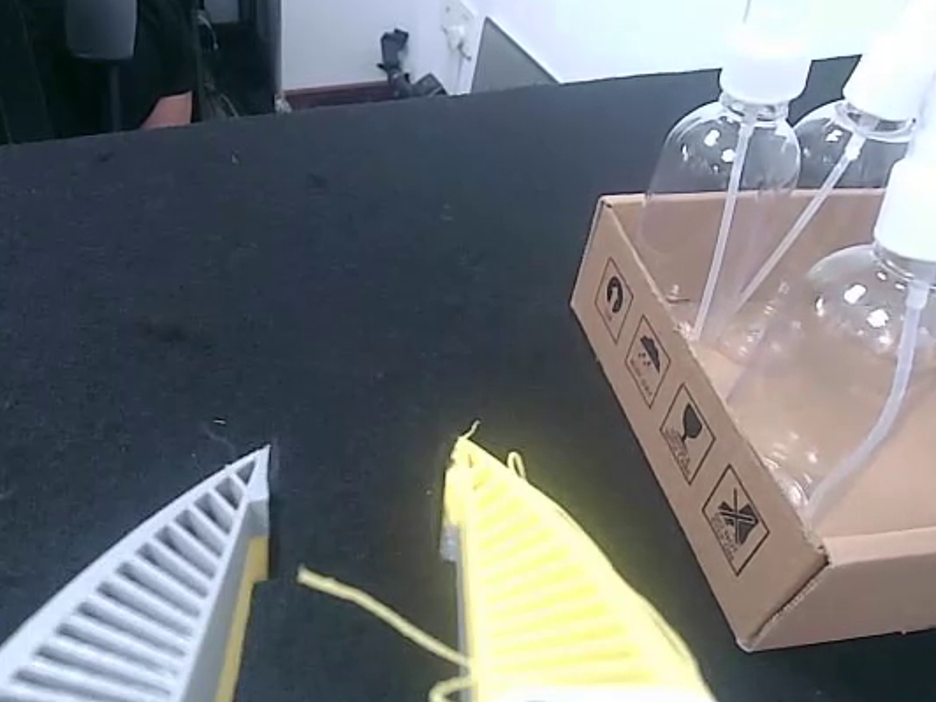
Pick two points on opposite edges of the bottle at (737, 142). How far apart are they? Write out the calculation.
Real span ≈ 3.6 cm
Edges: (678, 123), (799, 162)
Apparent span = √((799 − 678)² + (162 − 123)²) = 127 px
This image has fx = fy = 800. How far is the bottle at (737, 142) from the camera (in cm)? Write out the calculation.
Distance = focal length × real span / apparent span = 800 × 3.6 / 127 = 22.7 cm
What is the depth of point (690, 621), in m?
0.235
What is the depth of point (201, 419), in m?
0.287
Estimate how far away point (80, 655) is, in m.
0.086
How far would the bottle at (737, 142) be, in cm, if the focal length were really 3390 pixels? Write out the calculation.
Distance = focal length × real span / apparent span = 3390 × 3.6 / 127 = 96.1 cm
